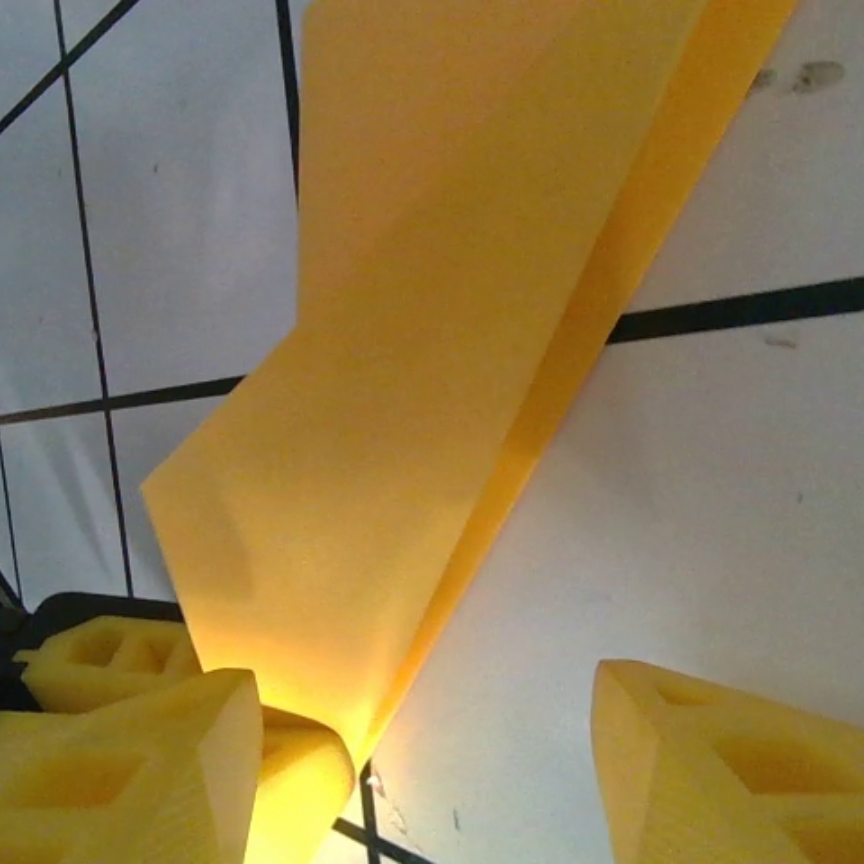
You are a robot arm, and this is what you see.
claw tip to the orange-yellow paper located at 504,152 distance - 3 inches
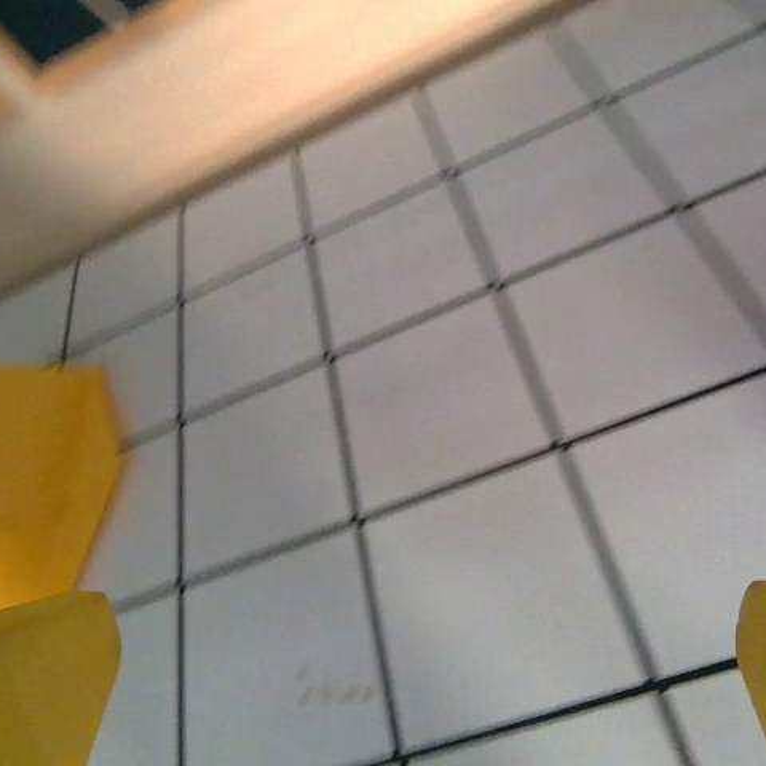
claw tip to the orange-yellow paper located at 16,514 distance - 13 inches
